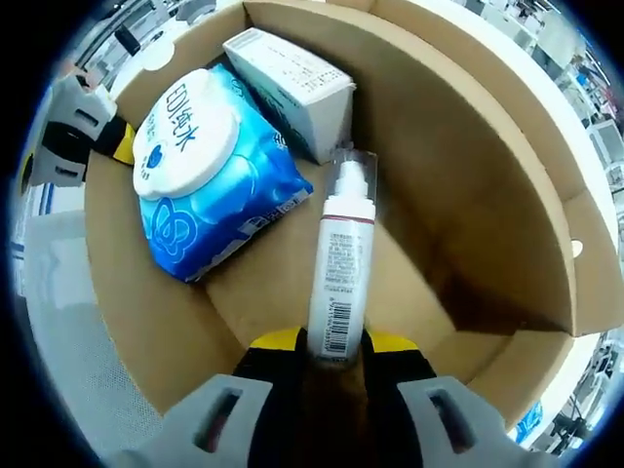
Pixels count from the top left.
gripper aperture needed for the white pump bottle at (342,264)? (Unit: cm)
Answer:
I'd say 2.7 cm.
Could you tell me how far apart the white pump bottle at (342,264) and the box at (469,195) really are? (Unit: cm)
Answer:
Close to 6.4 cm.
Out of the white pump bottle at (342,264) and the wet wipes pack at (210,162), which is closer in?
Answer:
I'd say the wet wipes pack.
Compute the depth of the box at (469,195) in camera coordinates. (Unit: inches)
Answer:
Somewhere near 2.5 in.
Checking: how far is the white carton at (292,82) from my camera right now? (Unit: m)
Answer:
Roughly 0.070 m from the viewpoint.
